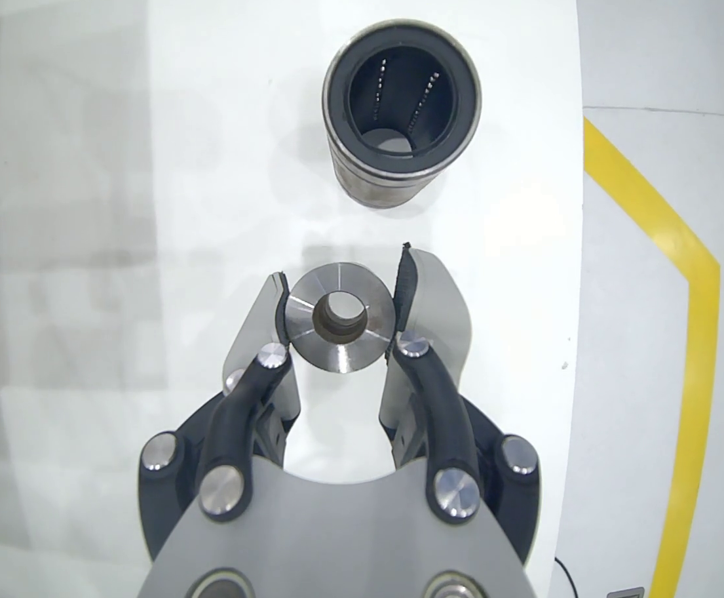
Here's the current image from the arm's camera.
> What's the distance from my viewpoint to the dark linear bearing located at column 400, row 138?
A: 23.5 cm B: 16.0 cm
B: 16.0 cm
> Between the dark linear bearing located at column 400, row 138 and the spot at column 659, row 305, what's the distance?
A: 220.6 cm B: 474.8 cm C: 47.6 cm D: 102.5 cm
D: 102.5 cm
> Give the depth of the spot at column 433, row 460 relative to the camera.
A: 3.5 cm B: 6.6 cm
B: 6.6 cm
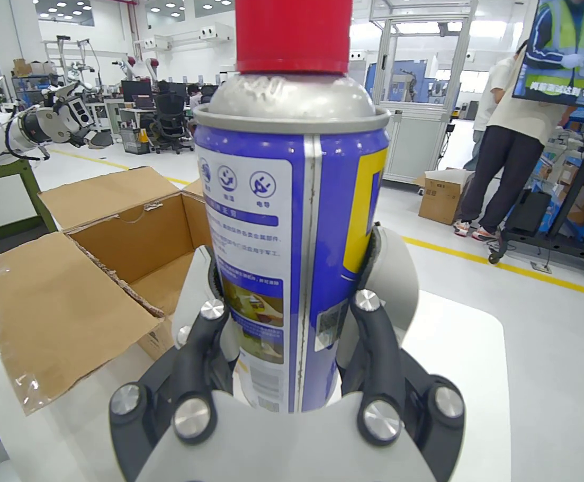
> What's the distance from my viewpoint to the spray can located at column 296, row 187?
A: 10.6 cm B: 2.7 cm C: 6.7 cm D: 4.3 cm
C: 6.7 cm
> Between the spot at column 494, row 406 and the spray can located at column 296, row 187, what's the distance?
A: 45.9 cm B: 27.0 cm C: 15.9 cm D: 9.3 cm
A: 45.9 cm
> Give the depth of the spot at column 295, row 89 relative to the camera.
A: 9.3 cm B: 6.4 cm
B: 6.4 cm
